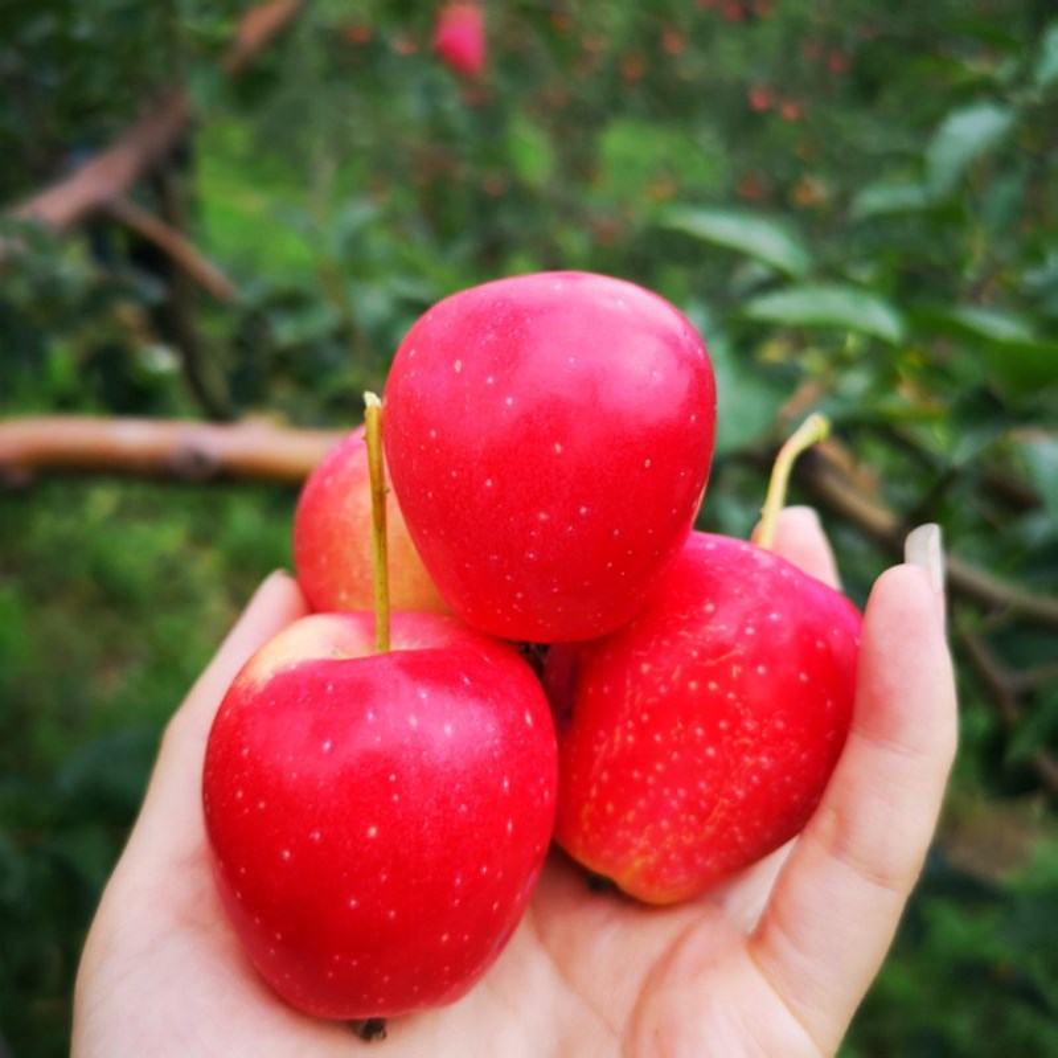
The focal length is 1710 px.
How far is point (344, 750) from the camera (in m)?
0.192
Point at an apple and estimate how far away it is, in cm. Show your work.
Pixel: (377, 811)
Endpoints: (345, 1017), (409, 612)
Apparent size = √((409 - 345)² + (1017 - 612)²) = 410 px
True size ≈ 4.7 cm
Depth = focal length · true size / apparent size = 1710 · 4.7 / 410 = 19.6 cm
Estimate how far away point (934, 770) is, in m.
0.196
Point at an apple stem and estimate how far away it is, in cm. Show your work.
Pixel: (377, 523)
Endpoints: (372, 393), (382, 652)
Apparent size = √((382 - 372)² + (652 - 393)²) = 259 px
True size ≈ 3.0 cm
Depth = focal length · true size / apparent size = 1710 · 3.0 / 259 = 19.8 cm
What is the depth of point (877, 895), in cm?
19.9
